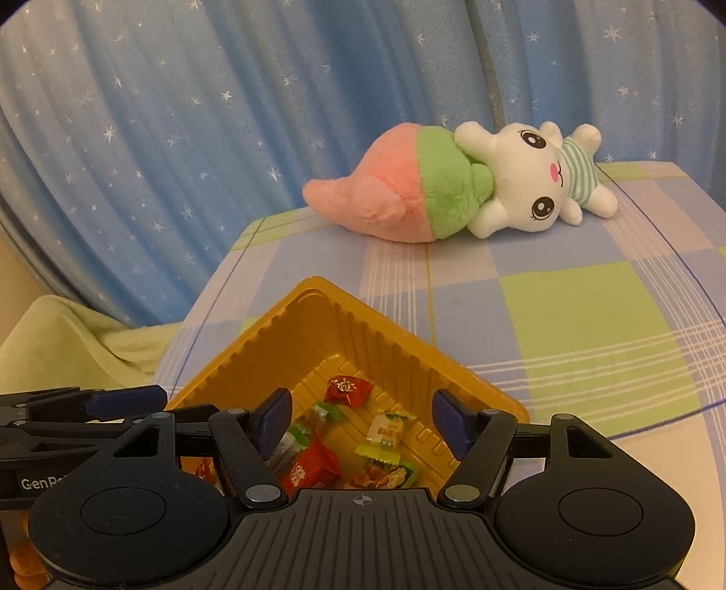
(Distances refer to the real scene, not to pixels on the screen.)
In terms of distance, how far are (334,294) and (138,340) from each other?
0.89 meters

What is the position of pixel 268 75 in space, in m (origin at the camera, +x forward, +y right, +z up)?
(0.442, -0.155, 0.393)

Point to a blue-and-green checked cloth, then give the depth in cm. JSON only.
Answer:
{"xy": [567, 318], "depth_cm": 25.5}

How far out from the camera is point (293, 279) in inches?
16.66

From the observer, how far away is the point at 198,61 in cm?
40.7

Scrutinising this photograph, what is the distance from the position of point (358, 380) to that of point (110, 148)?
28.33 inches

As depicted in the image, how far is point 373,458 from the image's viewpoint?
8.58 inches

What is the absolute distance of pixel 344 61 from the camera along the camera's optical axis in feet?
1.49

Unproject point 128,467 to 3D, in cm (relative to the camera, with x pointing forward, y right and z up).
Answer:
(5.5, -5.1, -3.3)

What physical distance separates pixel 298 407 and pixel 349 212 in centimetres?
22.4

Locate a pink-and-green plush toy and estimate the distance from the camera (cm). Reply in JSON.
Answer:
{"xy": [454, 191], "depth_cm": 30.5}

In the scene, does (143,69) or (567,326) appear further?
(143,69)

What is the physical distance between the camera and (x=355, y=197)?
32.8cm

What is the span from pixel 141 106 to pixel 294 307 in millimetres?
590

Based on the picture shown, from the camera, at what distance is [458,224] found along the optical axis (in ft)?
1.07

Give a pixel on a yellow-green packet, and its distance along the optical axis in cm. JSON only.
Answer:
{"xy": [386, 434], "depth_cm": 22.7}

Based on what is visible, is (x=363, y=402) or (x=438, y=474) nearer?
(x=438, y=474)

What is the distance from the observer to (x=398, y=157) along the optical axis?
311 millimetres

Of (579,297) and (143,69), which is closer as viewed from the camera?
(579,297)

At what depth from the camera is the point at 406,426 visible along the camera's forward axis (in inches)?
9.49
